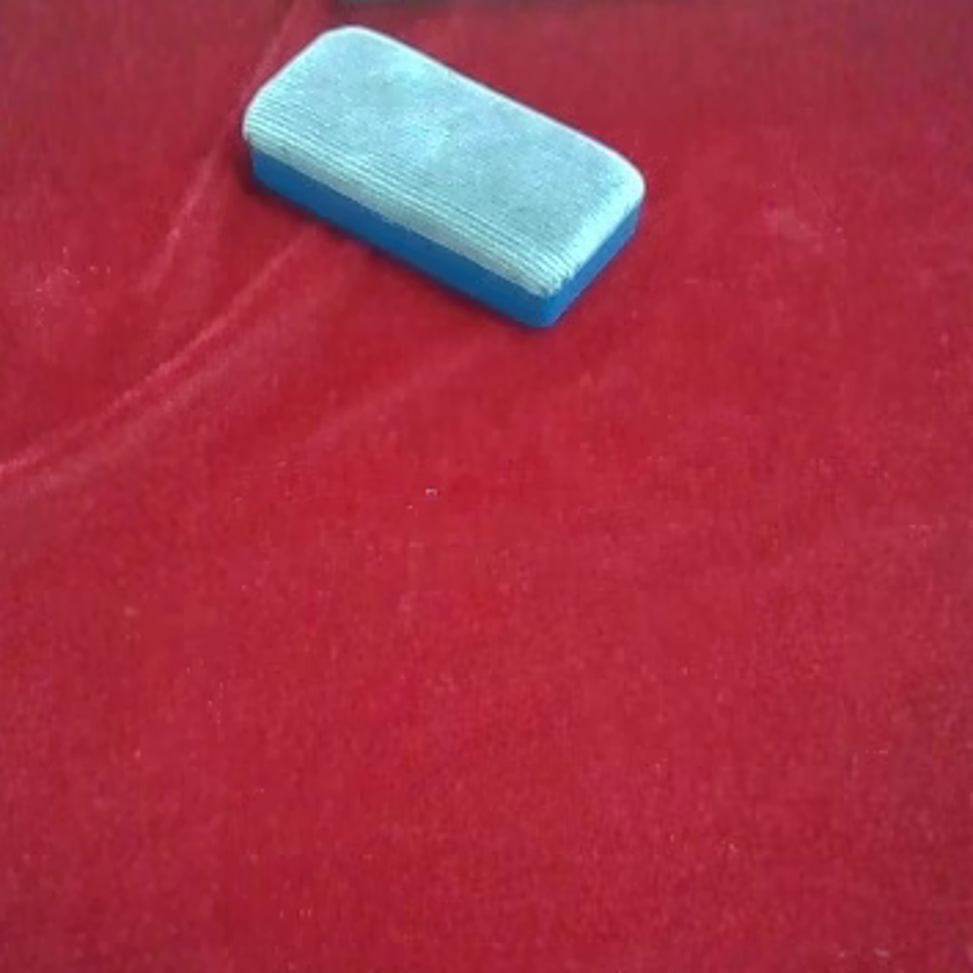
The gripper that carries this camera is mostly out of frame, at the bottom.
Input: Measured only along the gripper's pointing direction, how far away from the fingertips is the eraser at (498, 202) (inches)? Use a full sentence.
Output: Along where the gripper points, the separation between its tips and the eraser at (498, 202) is 14.5 in.
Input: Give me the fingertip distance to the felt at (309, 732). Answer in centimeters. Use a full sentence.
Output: Measured at the fingertips, my distance to the felt at (309, 732) is 28.1 cm.
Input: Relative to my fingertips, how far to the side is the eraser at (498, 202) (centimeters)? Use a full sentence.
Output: The horizontal offset in the image from the tool tip to the eraser at (498, 202) is 2.5 cm to the right.
